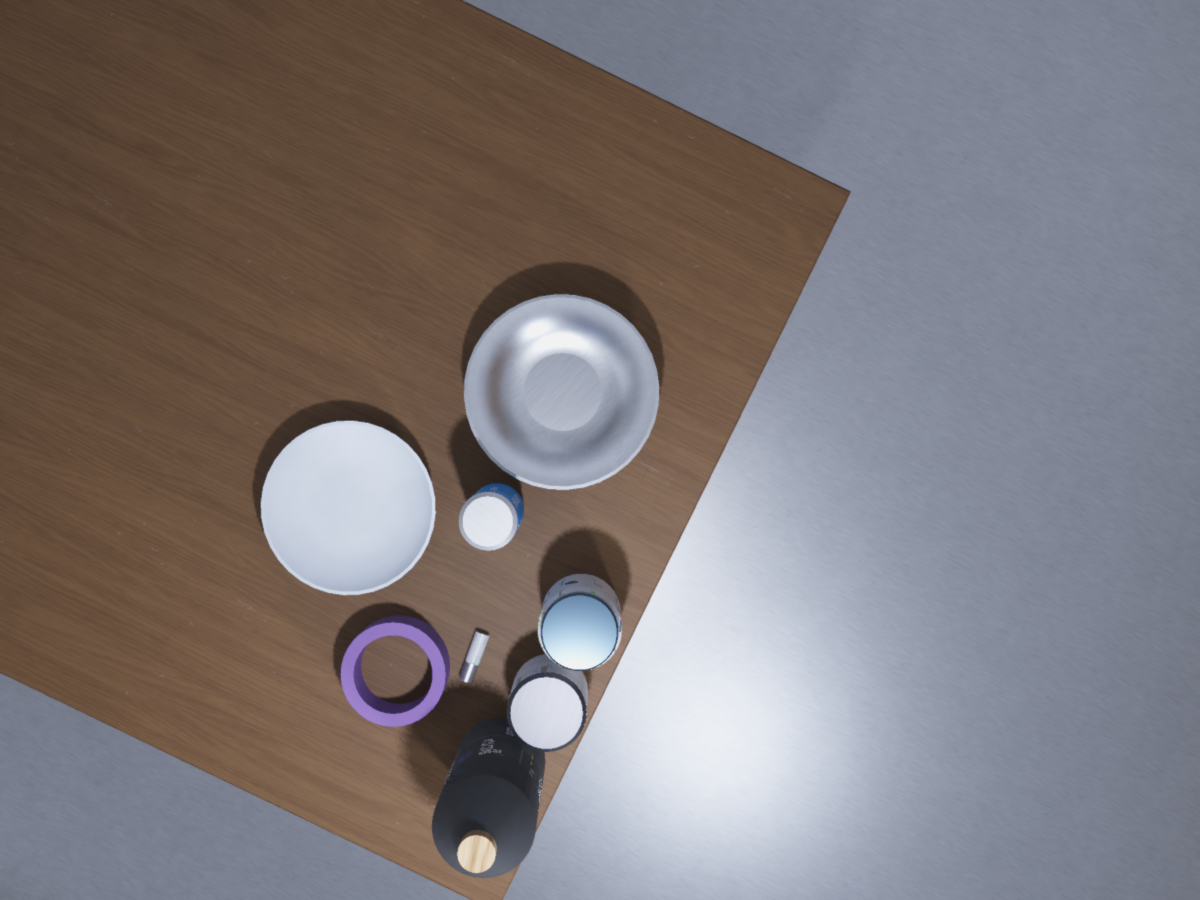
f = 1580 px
0.04 metres wide hole, the jar pass or not
Answer:
no
Let me know whether the bowl @ [561, 391] exceeds 0.11 metres in width.
Answer:
yes
